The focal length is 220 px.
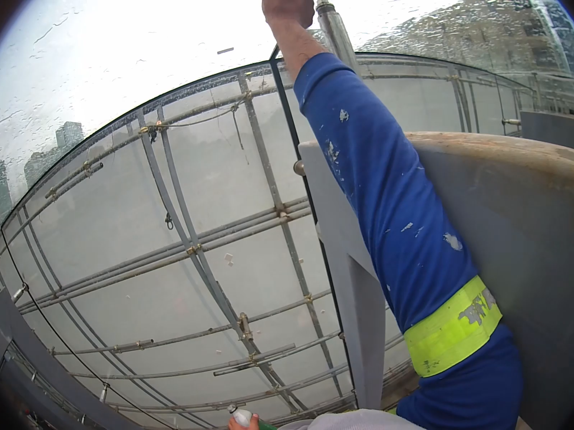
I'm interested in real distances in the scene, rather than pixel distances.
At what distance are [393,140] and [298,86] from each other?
0.124 meters

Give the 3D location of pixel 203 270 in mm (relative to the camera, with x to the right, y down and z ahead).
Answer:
(-623, 411, 1529)

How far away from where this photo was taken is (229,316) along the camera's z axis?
170.5cm

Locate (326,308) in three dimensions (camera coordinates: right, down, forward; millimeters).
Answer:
(389, 924, 2023)

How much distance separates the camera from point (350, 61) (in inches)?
11.85

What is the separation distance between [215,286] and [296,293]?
860mm

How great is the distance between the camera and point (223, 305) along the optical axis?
1628 mm

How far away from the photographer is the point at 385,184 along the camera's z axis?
0.555 ft

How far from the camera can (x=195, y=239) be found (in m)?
1.511

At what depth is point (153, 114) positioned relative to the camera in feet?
4.112

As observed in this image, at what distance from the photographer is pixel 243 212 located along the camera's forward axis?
5.588 feet

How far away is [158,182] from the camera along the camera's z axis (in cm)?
138.8

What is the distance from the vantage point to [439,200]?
0.520 ft

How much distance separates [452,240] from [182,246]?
1640 mm

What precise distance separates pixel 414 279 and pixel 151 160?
165.3 centimetres

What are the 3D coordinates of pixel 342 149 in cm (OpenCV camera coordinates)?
(5.2, -6.2, 19.7)
